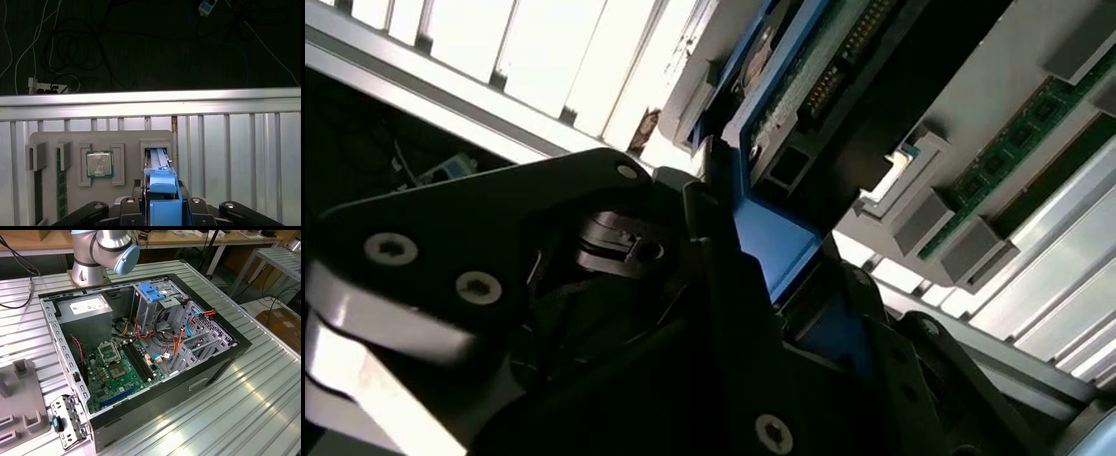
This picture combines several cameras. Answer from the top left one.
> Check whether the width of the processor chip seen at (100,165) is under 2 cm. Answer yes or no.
no
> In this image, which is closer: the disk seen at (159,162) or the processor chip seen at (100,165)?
the disk
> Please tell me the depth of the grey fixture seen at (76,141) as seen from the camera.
26.5 cm
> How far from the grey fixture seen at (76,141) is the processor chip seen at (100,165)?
4.9 cm
